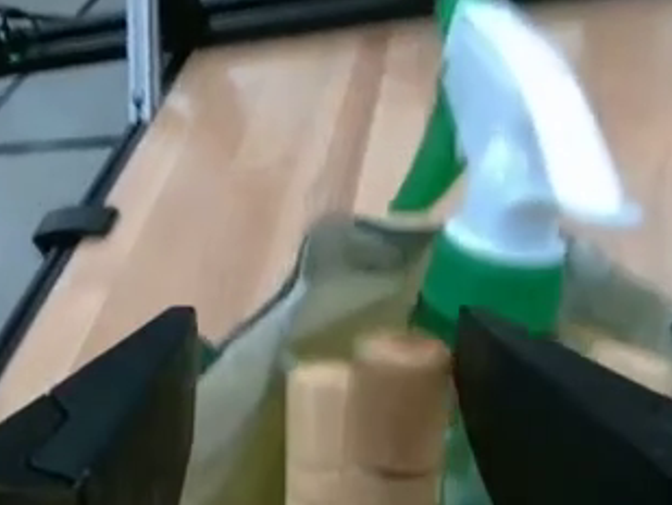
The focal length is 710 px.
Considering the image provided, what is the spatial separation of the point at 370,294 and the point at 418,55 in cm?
40.0

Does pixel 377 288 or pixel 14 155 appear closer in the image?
pixel 377 288

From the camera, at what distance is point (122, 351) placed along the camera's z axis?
0.280 ft

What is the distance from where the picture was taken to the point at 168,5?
606mm

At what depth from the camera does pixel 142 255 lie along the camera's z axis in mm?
440

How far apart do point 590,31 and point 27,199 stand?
6.874 feet

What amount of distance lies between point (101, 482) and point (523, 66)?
4.90 inches

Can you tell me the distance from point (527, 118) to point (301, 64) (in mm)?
451

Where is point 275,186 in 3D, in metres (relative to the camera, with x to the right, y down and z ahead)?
(-0.042, -0.044, 0.462)

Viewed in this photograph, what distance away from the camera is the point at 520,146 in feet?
0.483

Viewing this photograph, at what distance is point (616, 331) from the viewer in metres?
0.156

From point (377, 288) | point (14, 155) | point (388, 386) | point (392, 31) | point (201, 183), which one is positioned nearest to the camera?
point (388, 386)

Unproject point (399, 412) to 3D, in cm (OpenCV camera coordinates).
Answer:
(1.0, 2.8, 12.5)

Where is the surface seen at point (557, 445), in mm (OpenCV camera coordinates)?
(23, 20, 77)

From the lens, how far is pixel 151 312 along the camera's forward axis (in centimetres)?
40.0

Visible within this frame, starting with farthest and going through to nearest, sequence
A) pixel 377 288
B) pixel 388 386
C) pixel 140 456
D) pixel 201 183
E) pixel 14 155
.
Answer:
1. pixel 14 155
2. pixel 201 183
3. pixel 377 288
4. pixel 388 386
5. pixel 140 456

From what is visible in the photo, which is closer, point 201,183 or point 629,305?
point 629,305

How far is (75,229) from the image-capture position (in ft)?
1.524

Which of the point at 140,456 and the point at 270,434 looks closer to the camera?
the point at 140,456

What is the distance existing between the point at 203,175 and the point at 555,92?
14.59 inches

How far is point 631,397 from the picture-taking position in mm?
75

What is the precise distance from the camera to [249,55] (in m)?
0.606

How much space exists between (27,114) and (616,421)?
295.8 cm
